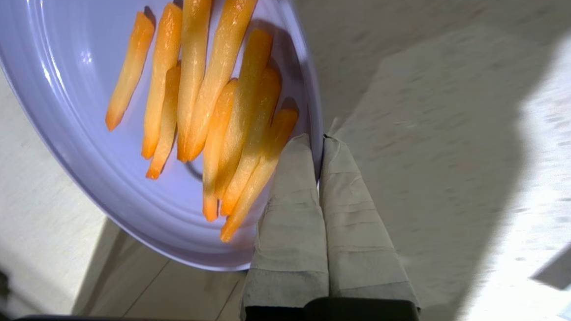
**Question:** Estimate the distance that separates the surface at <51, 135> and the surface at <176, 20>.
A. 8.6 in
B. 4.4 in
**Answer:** B. 4.4 in

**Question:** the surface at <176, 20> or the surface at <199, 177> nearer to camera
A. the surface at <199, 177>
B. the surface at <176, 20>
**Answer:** B. the surface at <176, 20>

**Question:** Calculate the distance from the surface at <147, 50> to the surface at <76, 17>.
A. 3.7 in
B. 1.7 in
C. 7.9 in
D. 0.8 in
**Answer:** B. 1.7 in

